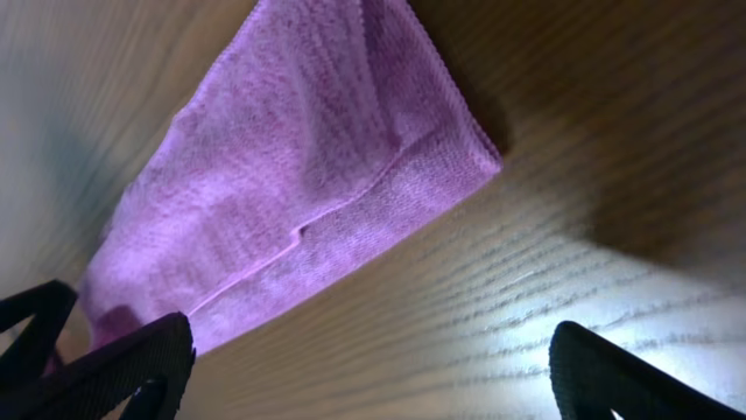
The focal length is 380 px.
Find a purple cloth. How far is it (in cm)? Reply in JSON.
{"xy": [328, 146], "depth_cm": 13.8}
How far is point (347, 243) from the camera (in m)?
0.15
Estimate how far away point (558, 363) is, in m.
0.09
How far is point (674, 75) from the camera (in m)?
0.10
